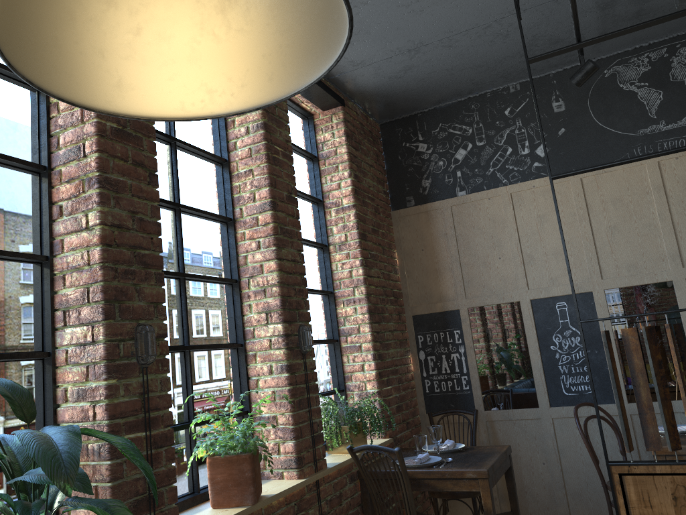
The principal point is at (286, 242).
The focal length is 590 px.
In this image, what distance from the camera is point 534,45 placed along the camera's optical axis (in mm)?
4052

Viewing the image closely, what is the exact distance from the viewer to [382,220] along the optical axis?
15.5 feet

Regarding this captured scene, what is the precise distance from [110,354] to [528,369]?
334cm

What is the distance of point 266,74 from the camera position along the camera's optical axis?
44.3 inches

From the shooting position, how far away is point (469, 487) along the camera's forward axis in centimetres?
314

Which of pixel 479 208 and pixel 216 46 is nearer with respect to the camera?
pixel 216 46

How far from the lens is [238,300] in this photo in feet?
10.4

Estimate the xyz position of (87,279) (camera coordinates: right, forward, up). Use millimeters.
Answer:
(-688, 2037, -130)

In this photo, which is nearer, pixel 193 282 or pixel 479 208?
pixel 193 282

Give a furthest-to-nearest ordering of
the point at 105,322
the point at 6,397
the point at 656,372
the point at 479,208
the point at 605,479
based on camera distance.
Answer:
the point at 479,208 > the point at 605,479 > the point at 656,372 > the point at 105,322 > the point at 6,397

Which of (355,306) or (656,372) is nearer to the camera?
(656,372)

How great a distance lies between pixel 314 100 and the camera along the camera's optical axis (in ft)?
14.0

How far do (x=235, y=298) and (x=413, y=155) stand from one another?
2435mm

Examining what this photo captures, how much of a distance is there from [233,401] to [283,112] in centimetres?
166

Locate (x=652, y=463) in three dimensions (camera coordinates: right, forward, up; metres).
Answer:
(1.48, 2.39, -0.90)

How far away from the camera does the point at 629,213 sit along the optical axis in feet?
13.4

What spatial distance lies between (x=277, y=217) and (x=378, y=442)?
1.69 metres

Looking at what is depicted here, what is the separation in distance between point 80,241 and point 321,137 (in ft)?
8.82

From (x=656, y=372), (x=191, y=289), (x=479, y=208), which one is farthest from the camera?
(x=479, y=208)

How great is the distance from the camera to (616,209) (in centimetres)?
414

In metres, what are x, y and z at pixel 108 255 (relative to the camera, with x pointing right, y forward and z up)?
(-0.62, 2.04, -0.04)

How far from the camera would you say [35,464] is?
1708 millimetres

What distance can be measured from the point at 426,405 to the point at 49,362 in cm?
330
